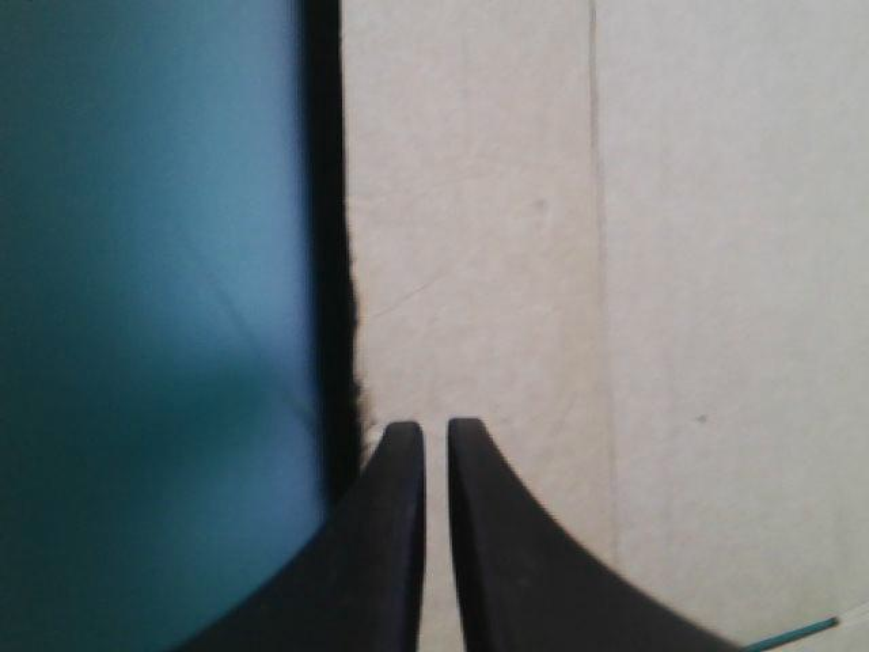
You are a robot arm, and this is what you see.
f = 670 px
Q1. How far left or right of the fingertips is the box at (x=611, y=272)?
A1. Right: 0.068 metres

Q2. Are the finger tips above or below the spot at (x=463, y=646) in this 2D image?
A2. Above

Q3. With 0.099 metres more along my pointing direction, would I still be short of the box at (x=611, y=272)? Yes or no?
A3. Yes

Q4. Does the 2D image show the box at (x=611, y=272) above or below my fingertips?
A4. Above

